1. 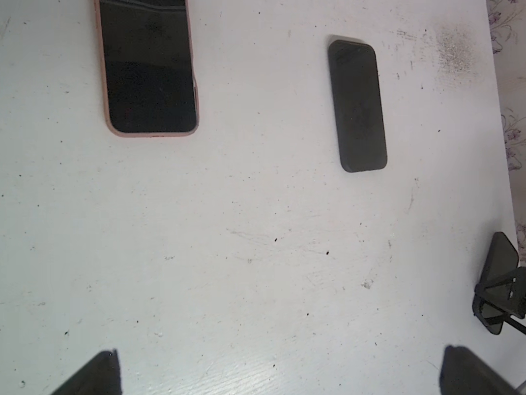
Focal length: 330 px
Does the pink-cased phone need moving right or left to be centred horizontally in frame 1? right
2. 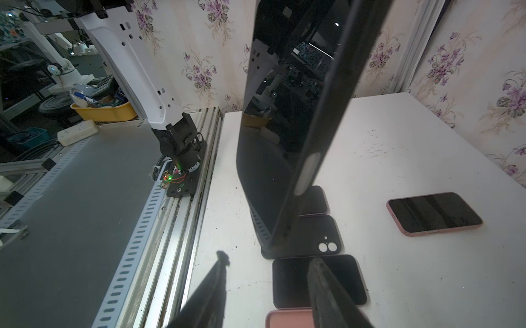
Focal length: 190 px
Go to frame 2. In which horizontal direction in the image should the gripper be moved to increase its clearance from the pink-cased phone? left
